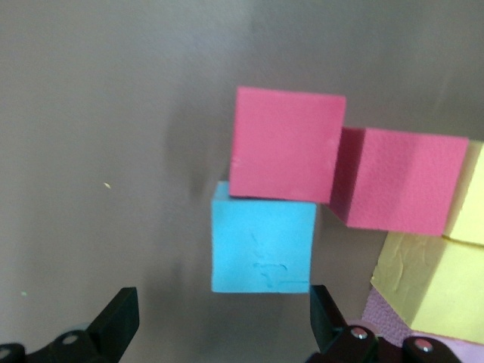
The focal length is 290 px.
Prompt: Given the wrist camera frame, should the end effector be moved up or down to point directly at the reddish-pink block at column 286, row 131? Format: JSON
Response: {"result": "up"}

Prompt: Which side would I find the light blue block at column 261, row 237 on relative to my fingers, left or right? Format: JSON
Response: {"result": "right"}

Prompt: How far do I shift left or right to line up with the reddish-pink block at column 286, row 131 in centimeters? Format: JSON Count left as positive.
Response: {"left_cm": -3.3}

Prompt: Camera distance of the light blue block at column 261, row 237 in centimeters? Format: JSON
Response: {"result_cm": 16.0}

